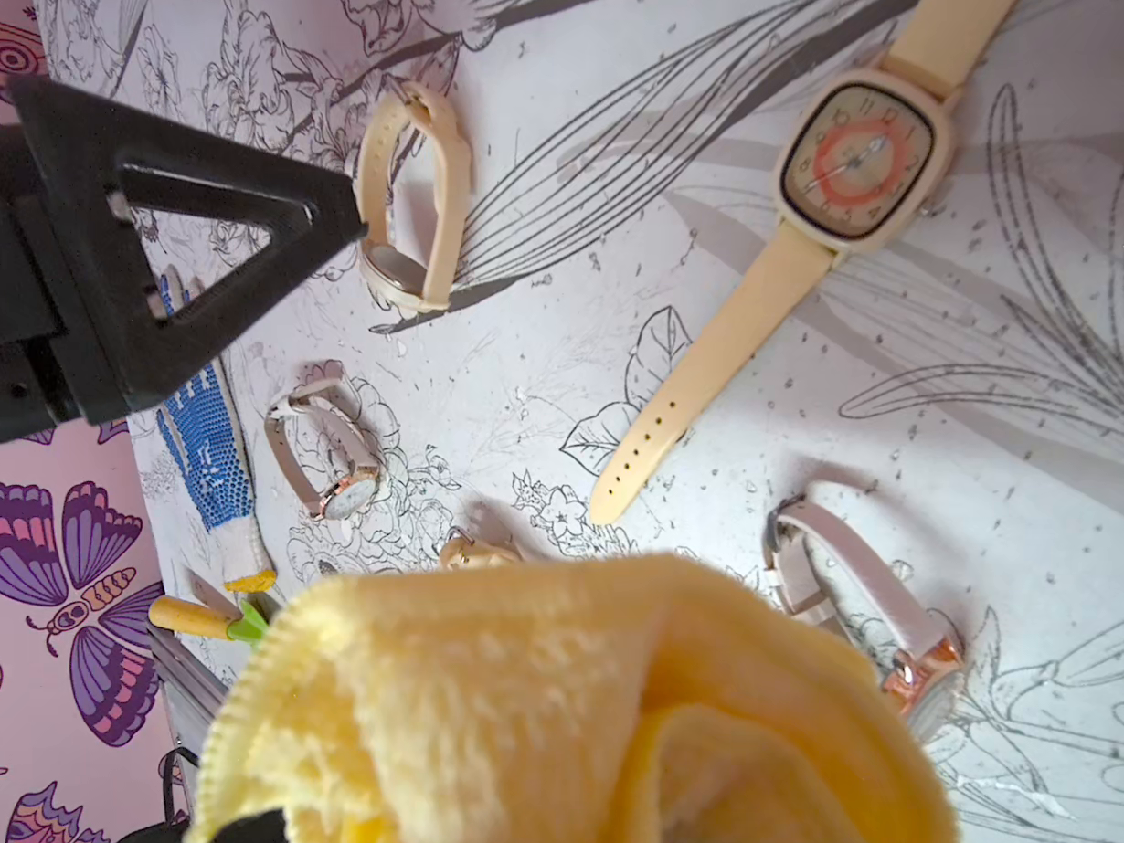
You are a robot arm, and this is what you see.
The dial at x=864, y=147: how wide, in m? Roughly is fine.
0.03
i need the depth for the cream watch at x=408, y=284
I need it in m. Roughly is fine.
0.25
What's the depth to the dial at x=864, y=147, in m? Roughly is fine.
0.14
